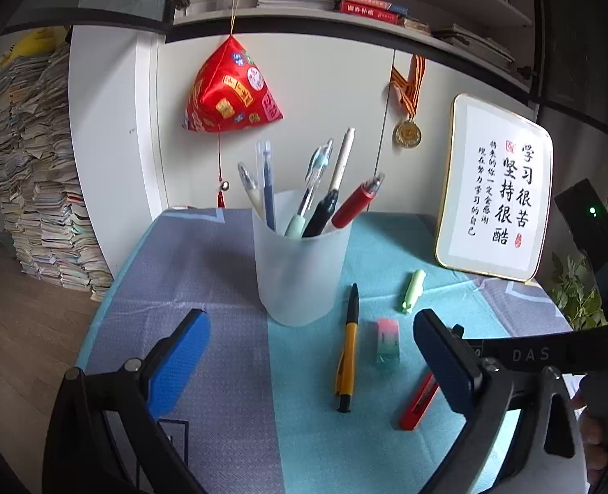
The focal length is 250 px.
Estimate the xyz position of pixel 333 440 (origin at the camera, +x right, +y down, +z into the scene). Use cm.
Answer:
(1.8, 13.2, 13.3)

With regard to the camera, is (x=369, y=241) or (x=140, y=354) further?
(x=369, y=241)

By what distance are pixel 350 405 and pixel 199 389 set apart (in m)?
0.11

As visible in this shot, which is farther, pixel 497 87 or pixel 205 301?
pixel 497 87

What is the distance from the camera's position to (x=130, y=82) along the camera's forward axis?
0.34 metres

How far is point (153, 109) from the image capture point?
1.429ft

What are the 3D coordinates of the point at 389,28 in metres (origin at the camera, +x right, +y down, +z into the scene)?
(0.182, -0.480, 0.374)

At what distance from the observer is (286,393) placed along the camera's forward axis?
16.2 cm

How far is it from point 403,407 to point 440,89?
0.63 m

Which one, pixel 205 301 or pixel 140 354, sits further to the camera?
pixel 205 301

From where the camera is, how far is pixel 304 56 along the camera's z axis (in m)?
0.41

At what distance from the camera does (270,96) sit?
416 mm

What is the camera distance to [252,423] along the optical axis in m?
0.14

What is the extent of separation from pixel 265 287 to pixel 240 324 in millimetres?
43

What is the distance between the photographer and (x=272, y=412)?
149 mm

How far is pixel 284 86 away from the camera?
0.44 metres

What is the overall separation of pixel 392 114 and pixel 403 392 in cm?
54.1

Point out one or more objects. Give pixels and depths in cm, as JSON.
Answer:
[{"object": "red ornament", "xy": [232, 91], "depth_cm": 33.2}, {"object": "framed calligraphy board", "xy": [497, 188], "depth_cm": 25.8}, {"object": "pale green highlighter", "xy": [412, 291], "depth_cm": 24.1}, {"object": "pink-green eraser", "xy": [387, 339], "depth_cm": 19.4}, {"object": "red utility knife", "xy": [419, 404], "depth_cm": 15.0}, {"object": "medal", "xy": [407, 133], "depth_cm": 50.2}]
